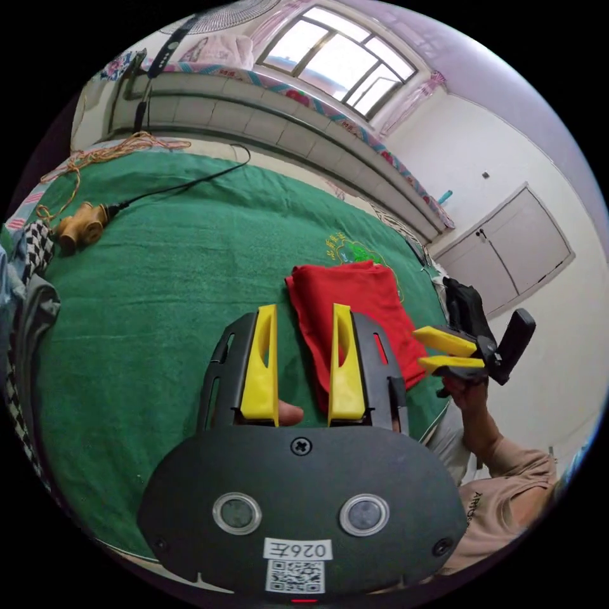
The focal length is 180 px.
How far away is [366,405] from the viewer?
6.5 centimetres

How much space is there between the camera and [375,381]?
0.239ft

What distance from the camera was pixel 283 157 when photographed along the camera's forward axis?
0.92m

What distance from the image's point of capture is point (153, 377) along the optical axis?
13.3cm

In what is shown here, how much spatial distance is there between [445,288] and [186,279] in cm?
98.5

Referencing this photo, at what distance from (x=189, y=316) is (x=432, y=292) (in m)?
0.88

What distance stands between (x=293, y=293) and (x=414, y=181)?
1802 millimetres

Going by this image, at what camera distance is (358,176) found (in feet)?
3.75

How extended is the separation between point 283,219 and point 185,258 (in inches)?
9.36

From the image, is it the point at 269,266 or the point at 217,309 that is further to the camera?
the point at 269,266

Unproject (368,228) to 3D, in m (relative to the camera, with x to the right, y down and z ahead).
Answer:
(0.220, -0.287, 0.572)

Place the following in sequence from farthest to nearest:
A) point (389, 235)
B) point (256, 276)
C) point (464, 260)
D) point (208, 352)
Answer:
1. point (464, 260)
2. point (389, 235)
3. point (256, 276)
4. point (208, 352)

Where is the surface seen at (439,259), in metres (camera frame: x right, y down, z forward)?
(1.917, -0.731, 2.091)

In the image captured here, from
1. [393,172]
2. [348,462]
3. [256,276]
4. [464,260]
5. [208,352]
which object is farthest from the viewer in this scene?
[464,260]

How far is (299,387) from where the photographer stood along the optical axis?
211mm

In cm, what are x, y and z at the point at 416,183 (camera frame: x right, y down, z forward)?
(102.6, -117.7, 123.1)

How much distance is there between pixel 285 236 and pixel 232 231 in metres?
0.10

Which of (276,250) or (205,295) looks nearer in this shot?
(205,295)

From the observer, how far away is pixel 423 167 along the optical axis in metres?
1.99

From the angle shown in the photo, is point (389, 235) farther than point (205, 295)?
Yes

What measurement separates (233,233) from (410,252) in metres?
0.80

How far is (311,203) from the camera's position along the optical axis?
43.5 cm

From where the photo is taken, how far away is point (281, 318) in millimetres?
240
